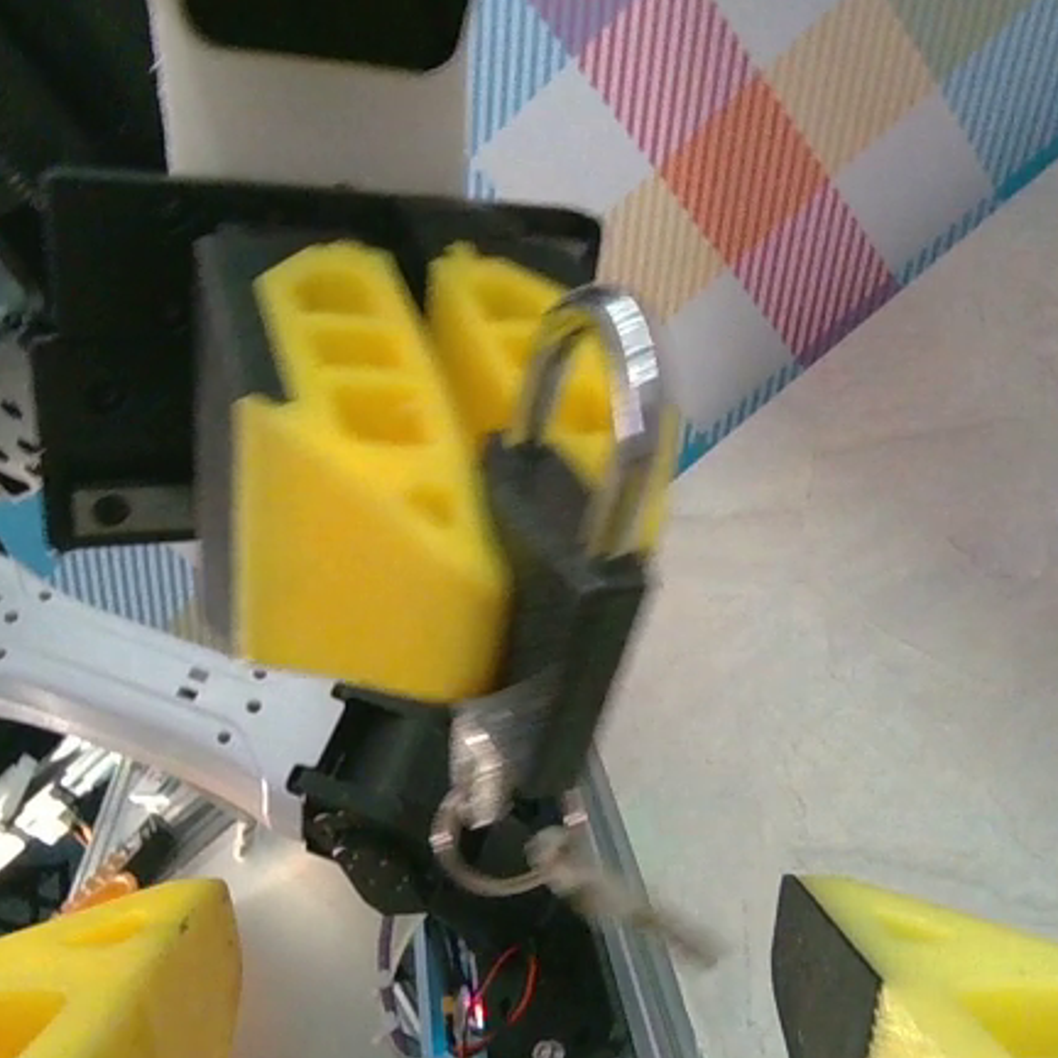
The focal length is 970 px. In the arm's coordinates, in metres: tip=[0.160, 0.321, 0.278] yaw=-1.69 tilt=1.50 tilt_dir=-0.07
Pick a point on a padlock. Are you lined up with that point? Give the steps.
Padlock: at (562, 584)
Going straight down, the gripper lands: below the image
Gap right in the image ~ 0.022 m
Gap up in the image ~ 0.016 m
Image right, in the arm's axes = (cos(yaw), sin(yaw)) = (cos(-1.69), sin(-1.69)) = (-0.119, -0.993)
Image up, in the arm's axes = (-sin(yaw), cos(yaw)) = (0.993, -0.119)
Move = gap right * image right + gap up * image up = 0.022 * (-0.119, -0.993) + 0.016 * (0.993, -0.119) = (0.013, -0.024) m
Goal = tip + move = (0.160, 0.321) + (0.013, -0.024) = (0.173, 0.297) m
Distance to move = sqrt(0.013**2 + (-0.024)**2) = 0.027 m
Lined up (within 0.02 m)? 0.027 >= 0.02, so no
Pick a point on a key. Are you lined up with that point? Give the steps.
Key: at (611, 902)
Going straight down, the gripper lands: below the image
Gap right in the image ~ -0.144 m
Gap up in the image ~ 0.240 m
Image right, in the arm's axes = (cos(yaw), sin(yaw)) = (cos(-1.69), sin(-1.69)) = (-0.119, -0.993)
Image up, in the arm's axes = (-sin(yaw), cos(yaw)) = (0.993, -0.119)
Move = gap right * image right + gap up * image up = -0.144 * (-0.119, -0.993) + 0.240 * (0.993, -0.119) = (0.255, 0.114) m
Goal = tip + move = (0.160, 0.321) + (0.255, 0.114) = (0.415, 0.435) m
Distance to move = sqrt(0.255**2 + 0.114**2) = 0.279 m
Lined up (within 0.02 m)? 0.279 >= 0.02, so no
